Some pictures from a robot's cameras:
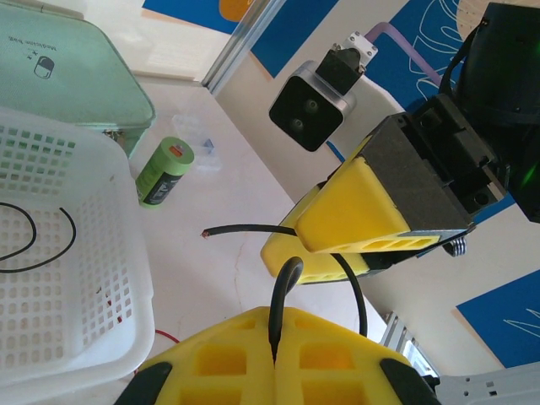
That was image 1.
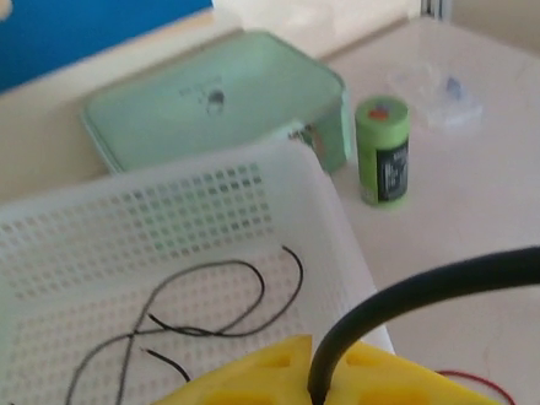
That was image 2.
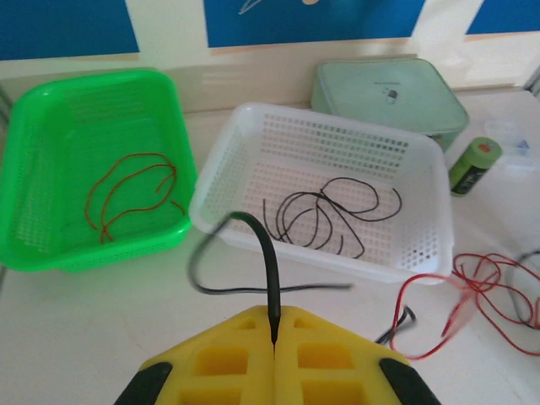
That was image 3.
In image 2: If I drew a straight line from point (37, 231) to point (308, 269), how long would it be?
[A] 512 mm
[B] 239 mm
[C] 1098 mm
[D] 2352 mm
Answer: [B]
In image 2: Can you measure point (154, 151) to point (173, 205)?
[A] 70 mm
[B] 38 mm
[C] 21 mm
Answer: [A]
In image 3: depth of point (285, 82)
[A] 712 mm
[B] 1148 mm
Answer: [A]
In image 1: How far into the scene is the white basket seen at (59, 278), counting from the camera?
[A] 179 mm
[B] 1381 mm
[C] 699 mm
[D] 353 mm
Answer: [D]
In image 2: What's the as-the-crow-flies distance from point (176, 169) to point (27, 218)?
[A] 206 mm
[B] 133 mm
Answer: [B]
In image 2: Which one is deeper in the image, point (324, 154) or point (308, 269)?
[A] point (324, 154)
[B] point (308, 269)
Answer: [A]
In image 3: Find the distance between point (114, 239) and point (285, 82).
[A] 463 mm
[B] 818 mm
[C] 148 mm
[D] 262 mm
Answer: [A]
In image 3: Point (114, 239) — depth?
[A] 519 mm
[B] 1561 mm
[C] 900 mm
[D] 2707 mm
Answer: [A]
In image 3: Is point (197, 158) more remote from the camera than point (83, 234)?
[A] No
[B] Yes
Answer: [B]
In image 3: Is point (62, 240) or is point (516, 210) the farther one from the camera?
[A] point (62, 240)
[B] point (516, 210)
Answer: [B]
